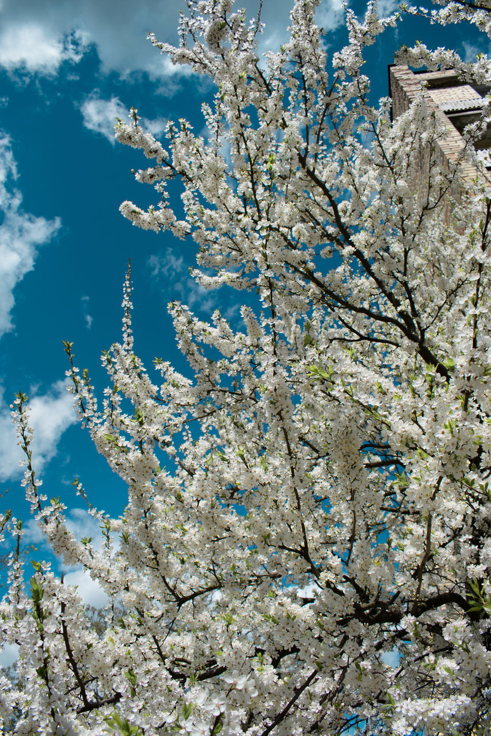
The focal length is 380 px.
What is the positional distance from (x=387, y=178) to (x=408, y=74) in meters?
15.6

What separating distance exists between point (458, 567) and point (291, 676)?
163 cm

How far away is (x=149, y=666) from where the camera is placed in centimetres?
282

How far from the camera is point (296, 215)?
17.5 ft

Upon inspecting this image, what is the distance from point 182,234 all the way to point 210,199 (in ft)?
2.20

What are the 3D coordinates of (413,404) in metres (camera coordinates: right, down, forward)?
(1.04, 0.23, 2.39)

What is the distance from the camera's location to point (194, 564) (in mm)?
4000

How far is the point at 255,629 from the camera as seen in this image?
3549 millimetres

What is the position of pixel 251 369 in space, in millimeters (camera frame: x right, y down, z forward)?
(80, 20, 5363)

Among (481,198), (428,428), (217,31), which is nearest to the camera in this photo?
(428,428)

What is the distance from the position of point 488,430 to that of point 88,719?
11.2ft

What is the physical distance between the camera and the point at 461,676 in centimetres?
238

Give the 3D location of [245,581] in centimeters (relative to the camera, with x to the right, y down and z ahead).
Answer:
(0, 192, 347)

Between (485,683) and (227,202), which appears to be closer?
(485,683)

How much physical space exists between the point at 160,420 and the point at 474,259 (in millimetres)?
3275

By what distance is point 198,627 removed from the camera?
3793 millimetres

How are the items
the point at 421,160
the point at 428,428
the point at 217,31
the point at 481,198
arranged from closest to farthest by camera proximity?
1. the point at 428,428
2. the point at 481,198
3. the point at 217,31
4. the point at 421,160

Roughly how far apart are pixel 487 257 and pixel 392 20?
4476 mm

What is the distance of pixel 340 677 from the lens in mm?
2830

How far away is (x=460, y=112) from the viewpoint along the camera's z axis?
14.4 m

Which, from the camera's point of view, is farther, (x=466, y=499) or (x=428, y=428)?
(x=466, y=499)

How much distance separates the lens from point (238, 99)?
4.41 metres
